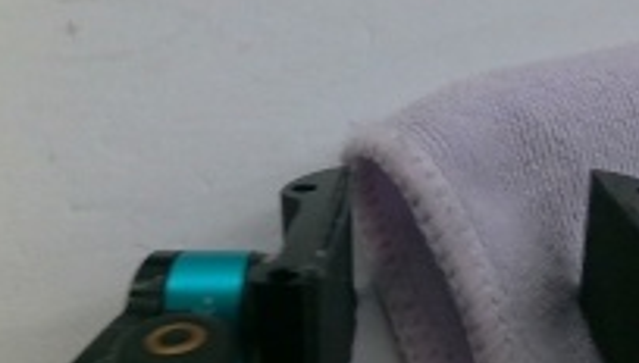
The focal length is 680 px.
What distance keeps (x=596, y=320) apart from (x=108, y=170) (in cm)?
8.3

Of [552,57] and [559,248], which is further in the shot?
[552,57]

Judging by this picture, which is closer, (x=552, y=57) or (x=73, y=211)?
(x=73, y=211)

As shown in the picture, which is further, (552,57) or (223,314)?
(552,57)

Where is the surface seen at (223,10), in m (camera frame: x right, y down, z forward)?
(-0.019, -0.035, 0.142)

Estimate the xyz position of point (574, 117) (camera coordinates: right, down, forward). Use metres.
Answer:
(0.042, -0.011, 0.108)

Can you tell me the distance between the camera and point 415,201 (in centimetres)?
9.2

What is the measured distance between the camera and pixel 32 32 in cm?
13.7

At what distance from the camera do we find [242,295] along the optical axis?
0.076 metres

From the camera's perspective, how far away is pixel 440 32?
0.464 feet

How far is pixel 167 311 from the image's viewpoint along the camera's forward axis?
7.6 cm

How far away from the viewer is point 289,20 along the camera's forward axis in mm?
141

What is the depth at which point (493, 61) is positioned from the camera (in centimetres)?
13.8

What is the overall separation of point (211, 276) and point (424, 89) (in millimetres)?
70

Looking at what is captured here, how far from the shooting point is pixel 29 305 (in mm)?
108

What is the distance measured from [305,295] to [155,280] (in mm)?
20

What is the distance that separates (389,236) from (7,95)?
77 millimetres

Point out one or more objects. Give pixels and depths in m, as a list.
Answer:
- towel [477, 289]: 0.086 m
